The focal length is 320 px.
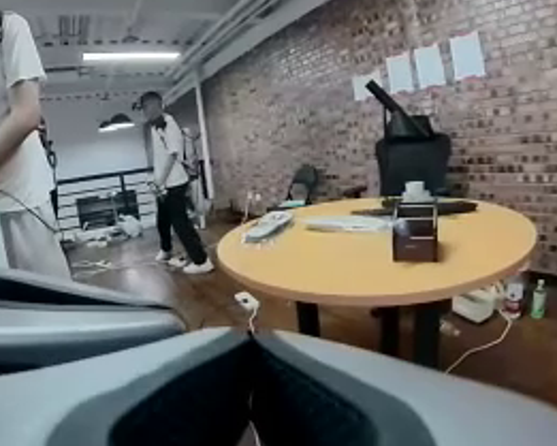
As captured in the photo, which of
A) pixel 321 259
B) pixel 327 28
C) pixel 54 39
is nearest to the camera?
pixel 321 259

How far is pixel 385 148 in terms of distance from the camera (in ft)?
6.92

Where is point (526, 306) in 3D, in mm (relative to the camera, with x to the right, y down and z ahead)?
(1397, 514, 1614)

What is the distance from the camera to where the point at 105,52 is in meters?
3.04

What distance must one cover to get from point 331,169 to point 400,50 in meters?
1.34

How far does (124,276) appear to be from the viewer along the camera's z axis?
291.9 cm

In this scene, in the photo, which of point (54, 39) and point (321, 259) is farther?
point (54, 39)

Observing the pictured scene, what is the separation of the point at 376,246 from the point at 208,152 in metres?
4.98

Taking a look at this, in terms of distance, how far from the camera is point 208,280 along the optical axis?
9.016ft

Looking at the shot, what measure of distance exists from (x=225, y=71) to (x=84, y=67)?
2.29 m

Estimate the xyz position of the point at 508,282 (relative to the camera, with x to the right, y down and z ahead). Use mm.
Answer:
(1259, 363, 1600)

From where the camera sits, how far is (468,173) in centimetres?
208.8

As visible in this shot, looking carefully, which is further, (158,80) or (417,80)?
(158,80)

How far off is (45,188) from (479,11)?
2.58 meters

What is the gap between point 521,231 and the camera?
786 millimetres

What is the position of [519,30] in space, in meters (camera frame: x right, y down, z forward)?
(1.510, -1.100, 1.504)

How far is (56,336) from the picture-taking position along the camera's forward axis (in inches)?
2.93

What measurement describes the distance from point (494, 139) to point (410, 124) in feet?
3.73

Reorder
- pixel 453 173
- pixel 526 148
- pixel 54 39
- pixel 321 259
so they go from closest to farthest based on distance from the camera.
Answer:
pixel 321 259 → pixel 526 148 → pixel 453 173 → pixel 54 39

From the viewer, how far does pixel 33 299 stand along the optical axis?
107mm

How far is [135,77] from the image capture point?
15.326 ft

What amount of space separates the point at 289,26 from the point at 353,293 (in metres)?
3.35

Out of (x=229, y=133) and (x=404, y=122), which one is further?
(x=229, y=133)
